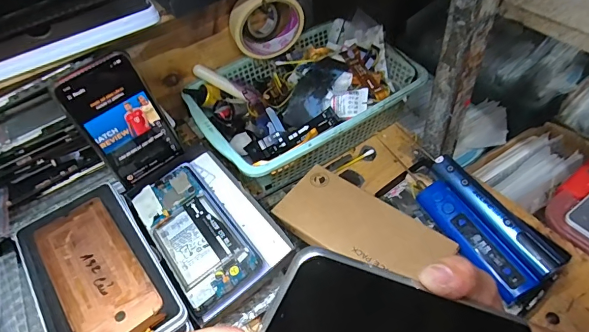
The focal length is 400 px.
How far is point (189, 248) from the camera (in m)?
0.39
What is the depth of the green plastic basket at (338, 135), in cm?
52.5
